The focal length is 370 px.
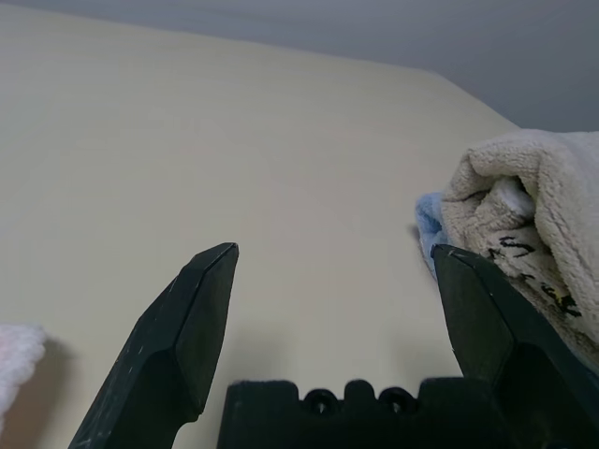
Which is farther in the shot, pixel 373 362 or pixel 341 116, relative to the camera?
pixel 341 116

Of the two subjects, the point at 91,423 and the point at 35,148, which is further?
the point at 35,148

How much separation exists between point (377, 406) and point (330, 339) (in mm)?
113

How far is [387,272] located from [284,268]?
0.207 feet

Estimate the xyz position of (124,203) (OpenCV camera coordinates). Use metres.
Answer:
(-0.115, -0.013, 0.244)

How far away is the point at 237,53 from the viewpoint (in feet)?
2.617

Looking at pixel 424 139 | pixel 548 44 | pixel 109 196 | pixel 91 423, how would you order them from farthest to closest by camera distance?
pixel 548 44, pixel 424 139, pixel 109 196, pixel 91 423

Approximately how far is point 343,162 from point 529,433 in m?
0.304

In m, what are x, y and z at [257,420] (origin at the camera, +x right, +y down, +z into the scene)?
(-0.007, 0.032, 0.060)

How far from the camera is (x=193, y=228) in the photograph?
23.1cm

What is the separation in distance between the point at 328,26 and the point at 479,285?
0.938 metres

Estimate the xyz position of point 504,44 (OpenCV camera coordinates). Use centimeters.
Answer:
(51.6, -44.9, 92.3)

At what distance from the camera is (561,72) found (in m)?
0.975

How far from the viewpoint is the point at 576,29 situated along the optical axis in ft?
2.965

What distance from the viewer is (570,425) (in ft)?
0.219

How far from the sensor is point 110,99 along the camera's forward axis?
1.391 feet

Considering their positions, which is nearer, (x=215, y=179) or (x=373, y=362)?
(x=373, y=362)

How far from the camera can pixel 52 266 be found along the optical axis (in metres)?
0.185

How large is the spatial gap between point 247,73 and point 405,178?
1.361 feet

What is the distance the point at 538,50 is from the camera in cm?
93.5

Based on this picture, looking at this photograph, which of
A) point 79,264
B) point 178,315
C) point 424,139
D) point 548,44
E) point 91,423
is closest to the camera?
point 91,423

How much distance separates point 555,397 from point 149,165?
29.4cm

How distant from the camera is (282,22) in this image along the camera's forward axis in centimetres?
88.5
